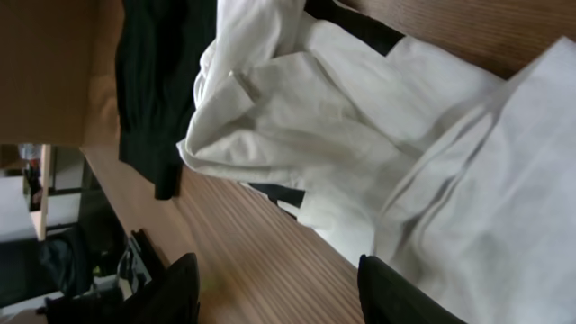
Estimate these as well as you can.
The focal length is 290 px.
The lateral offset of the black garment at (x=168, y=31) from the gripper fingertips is 6.1 inches left.
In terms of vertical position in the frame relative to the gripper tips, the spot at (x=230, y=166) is further up.
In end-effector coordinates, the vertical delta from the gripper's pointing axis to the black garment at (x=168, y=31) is 2.7 inches up.
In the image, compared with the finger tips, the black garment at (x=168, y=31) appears higher.
